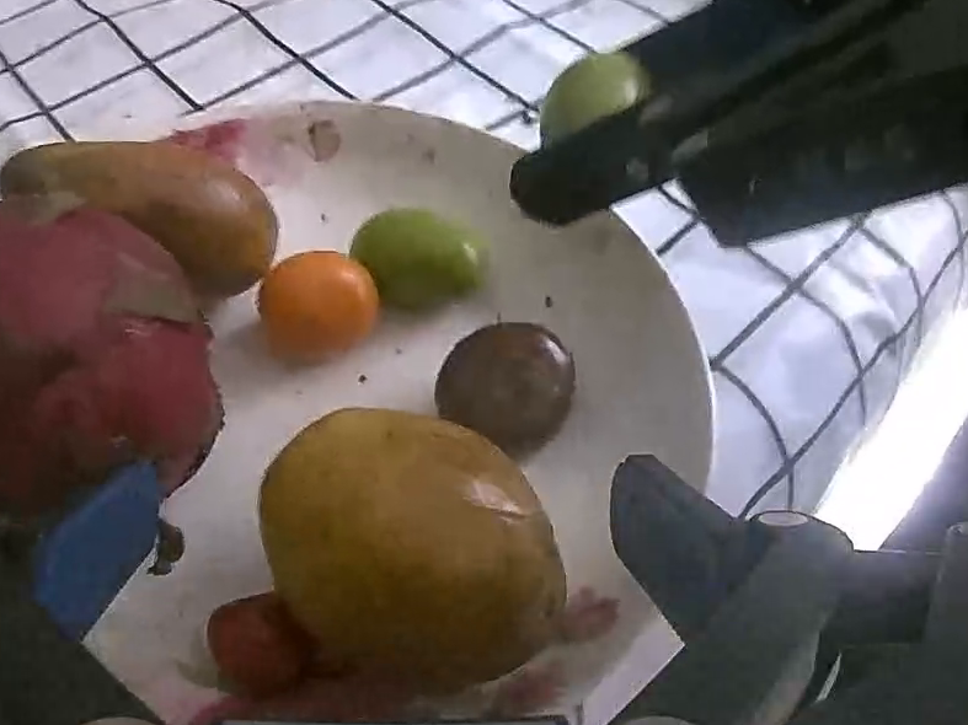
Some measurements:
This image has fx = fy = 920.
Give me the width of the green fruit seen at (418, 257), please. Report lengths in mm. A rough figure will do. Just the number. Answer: 30
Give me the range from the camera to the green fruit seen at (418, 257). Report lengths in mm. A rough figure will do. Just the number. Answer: 244
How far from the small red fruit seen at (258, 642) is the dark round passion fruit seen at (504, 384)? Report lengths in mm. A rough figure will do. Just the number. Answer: 83
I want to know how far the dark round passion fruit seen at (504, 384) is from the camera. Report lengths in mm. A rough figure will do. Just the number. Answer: 215
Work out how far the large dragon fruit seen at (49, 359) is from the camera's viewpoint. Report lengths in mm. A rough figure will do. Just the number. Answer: 162
